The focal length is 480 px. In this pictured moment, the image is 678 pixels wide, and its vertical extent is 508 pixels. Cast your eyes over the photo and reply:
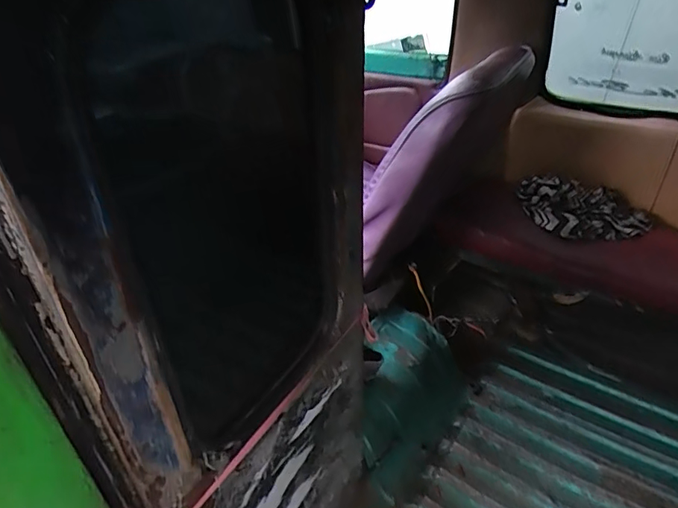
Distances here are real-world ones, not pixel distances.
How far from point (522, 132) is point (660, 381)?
25.89 inches

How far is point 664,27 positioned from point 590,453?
145.0cm

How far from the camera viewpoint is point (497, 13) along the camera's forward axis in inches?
46.49

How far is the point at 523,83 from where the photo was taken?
1079mm

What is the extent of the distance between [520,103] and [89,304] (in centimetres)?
114.0

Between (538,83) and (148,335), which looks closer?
(148,335)

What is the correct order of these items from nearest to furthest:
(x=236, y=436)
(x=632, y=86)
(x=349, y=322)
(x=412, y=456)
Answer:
(x=236, y=436), (x=349, y=322), (x=412, y=456), (x=632, y=86)

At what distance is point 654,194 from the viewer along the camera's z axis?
114.7 centimetres

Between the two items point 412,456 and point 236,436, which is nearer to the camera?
point 236,436

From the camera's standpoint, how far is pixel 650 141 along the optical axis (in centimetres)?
111.1

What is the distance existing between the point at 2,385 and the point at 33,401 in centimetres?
3.1

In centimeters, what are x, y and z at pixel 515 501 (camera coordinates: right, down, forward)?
(33.7, 47.4, 92.5)

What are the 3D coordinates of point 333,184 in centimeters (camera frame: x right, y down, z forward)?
(-0.6, -7.6, 52.6)

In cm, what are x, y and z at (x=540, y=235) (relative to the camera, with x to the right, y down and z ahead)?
(46.1, -4.3, 110.7)

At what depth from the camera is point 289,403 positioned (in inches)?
23.05

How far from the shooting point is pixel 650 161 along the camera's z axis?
3.694ft

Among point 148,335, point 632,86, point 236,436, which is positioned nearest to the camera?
point 148,335

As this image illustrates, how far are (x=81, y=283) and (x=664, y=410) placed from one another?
1.178 m

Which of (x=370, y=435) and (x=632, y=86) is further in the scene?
(x=632, y=86)

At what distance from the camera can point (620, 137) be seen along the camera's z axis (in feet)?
3.746

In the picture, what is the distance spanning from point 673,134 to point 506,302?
0.549m

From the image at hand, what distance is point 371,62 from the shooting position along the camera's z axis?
49.79 inches

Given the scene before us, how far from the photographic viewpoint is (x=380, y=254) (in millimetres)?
1097
